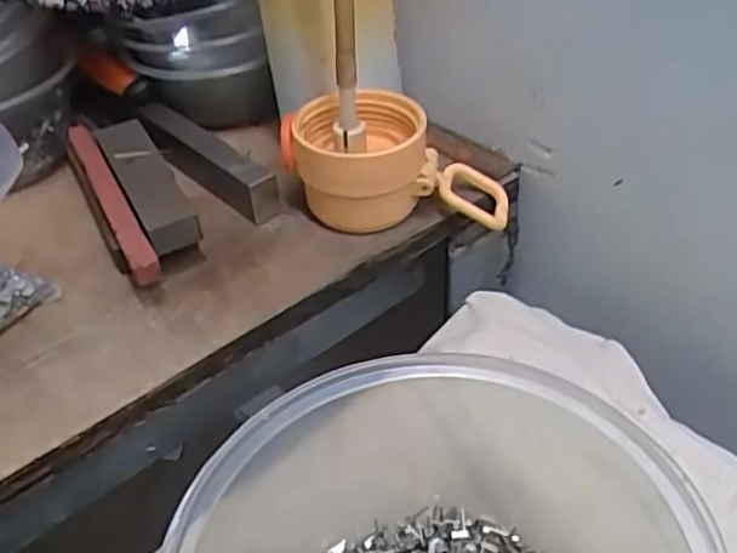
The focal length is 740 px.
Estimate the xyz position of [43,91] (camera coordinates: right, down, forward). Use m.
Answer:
(-0.174, -0.099, 0.396)

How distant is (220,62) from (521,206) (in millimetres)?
185

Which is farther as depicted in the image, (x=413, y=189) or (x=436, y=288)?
(x=436, y=288)

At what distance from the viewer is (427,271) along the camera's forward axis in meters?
0.42

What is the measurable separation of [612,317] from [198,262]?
0.723 feet

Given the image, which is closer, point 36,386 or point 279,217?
point 36,386

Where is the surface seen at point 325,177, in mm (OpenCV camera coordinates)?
(-20, -46, 348)

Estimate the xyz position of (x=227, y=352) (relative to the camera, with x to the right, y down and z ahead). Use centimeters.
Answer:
(-6.1, 3.3, 32.0)

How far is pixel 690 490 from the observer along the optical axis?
0.20 meters

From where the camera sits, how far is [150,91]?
1.424 feet

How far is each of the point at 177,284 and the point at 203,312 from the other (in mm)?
33

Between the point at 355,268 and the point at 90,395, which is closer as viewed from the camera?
the point at 90,395

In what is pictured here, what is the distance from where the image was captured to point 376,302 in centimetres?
41.5

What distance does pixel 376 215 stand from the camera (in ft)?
1.17

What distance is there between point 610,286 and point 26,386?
11.35 inches

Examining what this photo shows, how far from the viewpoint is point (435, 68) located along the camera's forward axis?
403mm

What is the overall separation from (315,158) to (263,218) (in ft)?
0.17

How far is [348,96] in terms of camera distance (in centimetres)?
33.5

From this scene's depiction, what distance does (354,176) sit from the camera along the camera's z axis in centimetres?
34.3

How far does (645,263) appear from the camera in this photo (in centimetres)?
38.9

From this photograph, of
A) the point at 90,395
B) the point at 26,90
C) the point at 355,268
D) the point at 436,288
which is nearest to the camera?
the point at 90,395

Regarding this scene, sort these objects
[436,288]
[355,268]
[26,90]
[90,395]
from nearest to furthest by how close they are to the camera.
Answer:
[90,395] < [355,268] < [26,90] < [436,288]

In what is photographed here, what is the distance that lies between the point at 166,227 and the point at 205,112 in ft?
0.43
